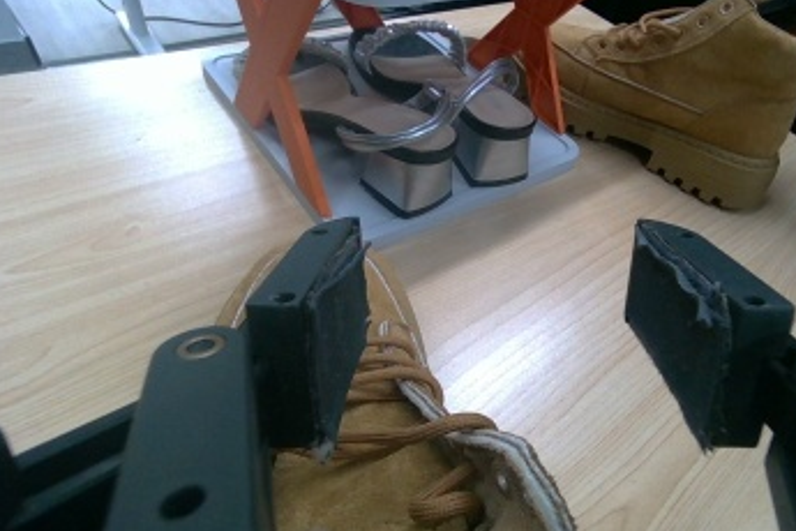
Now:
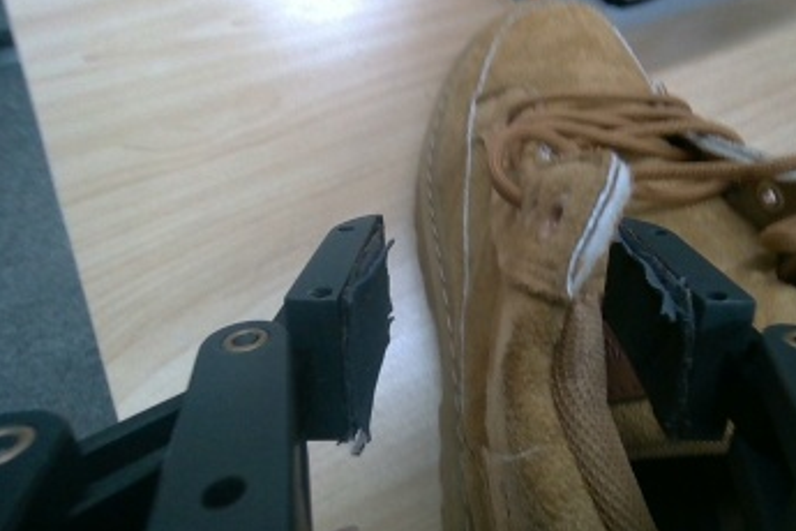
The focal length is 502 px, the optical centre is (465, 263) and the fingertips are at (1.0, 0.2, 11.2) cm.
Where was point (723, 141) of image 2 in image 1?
[415, 387]
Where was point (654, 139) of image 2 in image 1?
[375, 384]
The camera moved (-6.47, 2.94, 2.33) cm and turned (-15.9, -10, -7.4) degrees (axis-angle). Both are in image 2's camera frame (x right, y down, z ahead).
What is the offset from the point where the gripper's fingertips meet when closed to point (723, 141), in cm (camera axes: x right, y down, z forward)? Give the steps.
In image 1: (415, 387)
Lens distortion: small
With the camera's turn undone = (415, 387) rotated by (15.9, 10, 7.4) degrees = (497, 244)
Shift in x = 497 − 723 = -226 px
Pixels from centre = 497 − 465 = 32 px
Depth = (focal length × move right − pixels from centre × move ahead) / shift = (502 × (-6.47) − 32 × 2.33) / (-226) = (-3247.94 − 74.56) / (-226) = -3322.5 / (-226) = 14.7 cm
Right of the camera = (x − centre x) × depth / focal length = (723 − 465) × 14.7 / 502 = 7.6 cm
Down from the camera = (y − centre y) × depth / focal length = (141 − 263) × 14.7 / 502 = -3.6 cm
From the fingertips = (right, down, depth) − fingertips = (7.6, -3.6, 14.7) − (1.0, 0.2, 11.2) = (6.6, -3.8, 3.5) cm
Between the fingers? no
